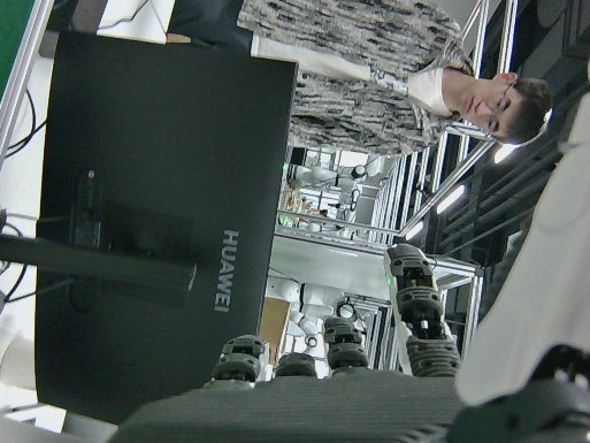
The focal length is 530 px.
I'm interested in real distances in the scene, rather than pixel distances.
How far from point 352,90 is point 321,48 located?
5.95 inches

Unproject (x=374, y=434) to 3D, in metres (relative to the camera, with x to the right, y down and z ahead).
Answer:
(0.011, 0.031, 0.076)

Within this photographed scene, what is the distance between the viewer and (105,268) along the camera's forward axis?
65.9 centimetres

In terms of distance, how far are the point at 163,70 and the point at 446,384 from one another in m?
0.67

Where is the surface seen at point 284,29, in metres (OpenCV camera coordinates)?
(-0.029, -0.539, 1.518)

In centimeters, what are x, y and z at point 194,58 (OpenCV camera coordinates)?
(-12.6, -20.6, 68.6)

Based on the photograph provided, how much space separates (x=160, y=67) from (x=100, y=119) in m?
0.11

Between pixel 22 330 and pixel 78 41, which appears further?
pixel 22 330

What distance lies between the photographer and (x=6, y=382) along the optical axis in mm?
866

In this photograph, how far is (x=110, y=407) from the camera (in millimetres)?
790

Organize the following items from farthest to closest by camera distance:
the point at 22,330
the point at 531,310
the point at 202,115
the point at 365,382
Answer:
the point at 22,330, the point at 202,115, the point at 365,382, the point at 531,310

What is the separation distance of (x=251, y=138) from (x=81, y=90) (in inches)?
9.24

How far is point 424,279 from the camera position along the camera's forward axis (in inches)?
8.60

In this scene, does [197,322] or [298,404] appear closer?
[298,404]

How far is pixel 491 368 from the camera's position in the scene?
0.07 metres

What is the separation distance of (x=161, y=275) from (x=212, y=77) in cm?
25.7

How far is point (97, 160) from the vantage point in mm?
724

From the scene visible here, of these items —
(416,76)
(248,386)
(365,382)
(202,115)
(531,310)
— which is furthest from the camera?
(416,76)

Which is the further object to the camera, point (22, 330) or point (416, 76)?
point (416, 76)

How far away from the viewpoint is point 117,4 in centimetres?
108.5

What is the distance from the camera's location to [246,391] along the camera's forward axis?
0.09 meters

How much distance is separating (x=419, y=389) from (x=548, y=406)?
0.03 m

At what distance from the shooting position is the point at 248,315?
2.369 feet
